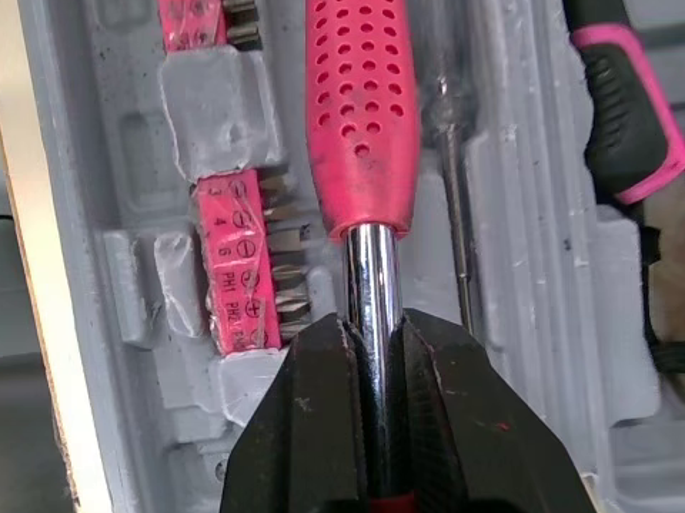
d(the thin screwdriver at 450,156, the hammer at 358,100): 48 mm
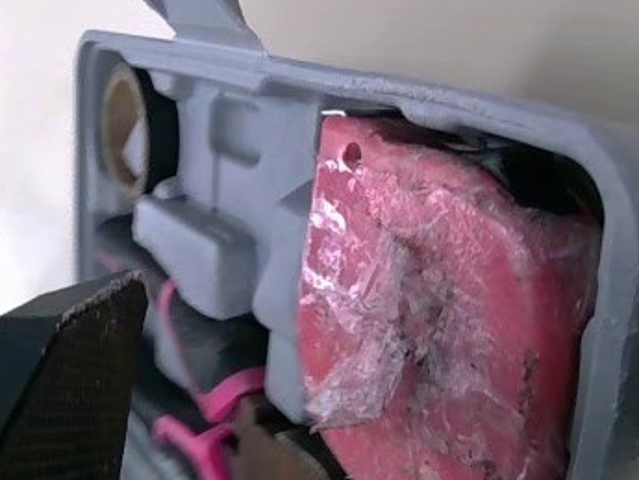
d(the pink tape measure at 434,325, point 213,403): 92 mm
